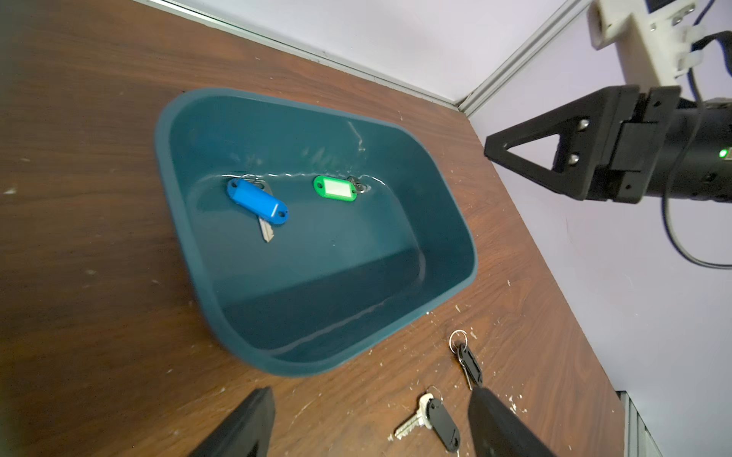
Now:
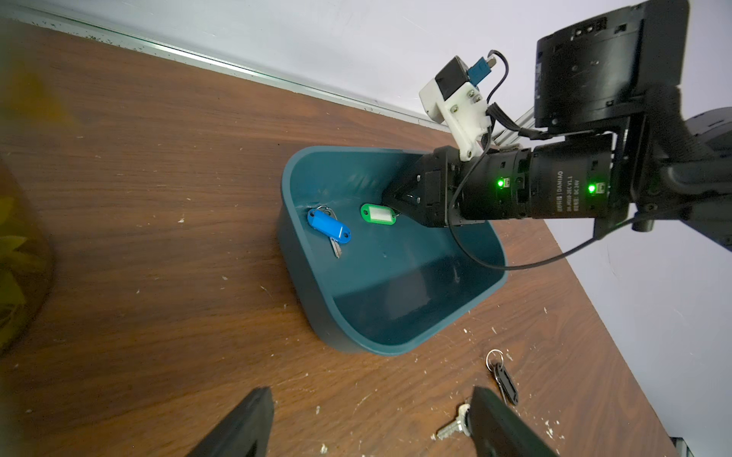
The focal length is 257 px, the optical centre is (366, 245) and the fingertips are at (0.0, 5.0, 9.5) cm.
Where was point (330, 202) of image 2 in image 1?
[266, 171]
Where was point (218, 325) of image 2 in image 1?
[78, 340]
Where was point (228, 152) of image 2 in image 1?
[100, 96]
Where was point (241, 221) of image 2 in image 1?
[121, 192]
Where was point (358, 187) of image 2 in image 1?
[307, 156]
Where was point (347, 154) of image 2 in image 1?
[269, 105]
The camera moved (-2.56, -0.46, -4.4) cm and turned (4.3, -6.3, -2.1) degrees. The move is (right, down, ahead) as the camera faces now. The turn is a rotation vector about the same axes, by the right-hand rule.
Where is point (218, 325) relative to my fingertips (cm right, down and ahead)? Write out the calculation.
In image 1: (78, 340)
Lens distortion: small
Without the rotation = (78, 340) rotated by (-4.3, 6.3, 2.1) degrees = (125, 342)
Shift in x = 125 − 218 = -93 px
Pixels from centre = 125 − 366 = -241 px
Depth = (focal length × move right − pixels from centre × move ahead) ÷ shift = (257 × (-2.56) − (-241) × (-4.4)) ÷ (-93) = (-657.92 − 1060.4) ÷ (-93) = -1718.32 ÷ (-93) = 18.5 cm
Right of the camera ≈ -10.6 cm
Down from the camera ≈ 5.4 cm
Offset = (right, down, depth) − fingertips = (-10.6, 5.4, 18.5) − (0.0, 5.0, 9.5) = (-10.6, 0.4, 9.0) cm
Between the fingers? no
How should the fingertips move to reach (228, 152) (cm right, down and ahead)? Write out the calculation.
In image 1: (100, 96)
Lens distortion: small
Without the rotation = (100, 96) rotated by (-4.3, 6.3, 2.1) degrees = (165, 125)
Shift in x = 165 − 228 = -63 px
Pixels from centre = 165 − 366 = -201 px
Depth = (focal length × move right − pixels from centre × move ahead) ÷ shift = (257 × (-2.56) − (-201) × (-4.4)) ÷ (-63) = (-657.92 − 884.4) ÷ (-63) = -1542.32 ÷ (-63) = 24.5 cm
Right of the camera ≈ -13.2 cm
Down from the camera ≈ -8.3 cm
Offset = (right, down, depth) − fingertips = (-13.2, -8.3, 24.5) − (0.0, 5.0, 9.5) = (-13.2, -13.3, 15.0) cm
Between the fingers? no
